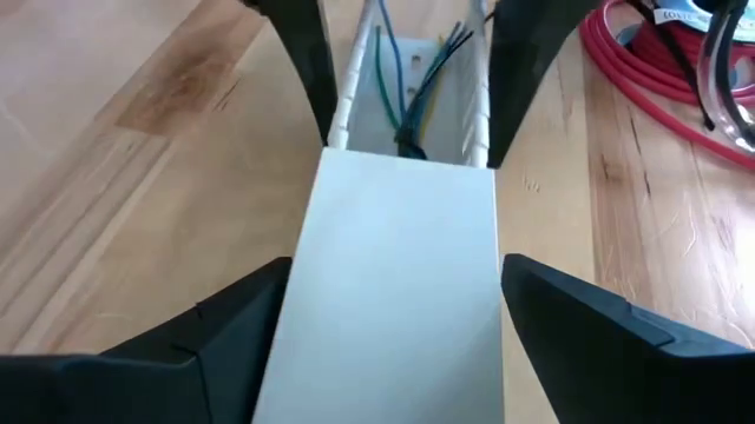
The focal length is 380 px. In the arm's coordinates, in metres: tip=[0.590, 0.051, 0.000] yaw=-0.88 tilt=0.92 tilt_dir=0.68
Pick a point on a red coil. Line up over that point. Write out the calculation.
Red coil: pixel (643, 81)
Where the gripper would land: (415, 277)
Error right in the picture ≈ 0.132 m
Error up in the picture ≈ 0.125 m
Picture right, in the arm's axes = (cos(yaw), sin(yaw)) = (cos(-0.88), sin(-0.88)) = (0.637, -0.771)
Picture up, in the arm's axes = (-sin(yaw), cos(yaw)) = (0.771, 0.637)
Move = error right × picture right + error up × picture up = 0.132 × (0.637, -0.771) + 0.125 × (0.771, 0.637) = (0.180, -0.022) m
Target = tip + move = (0.590, 0.051) + (0.180, -0.022) = (0.770, 0.029) m
Distance to move = √(0.180² + (-0.022)²) = 0.181 m
Lined up before moving (within 0.02 m)? 0.181 ≥ 0.02, so no
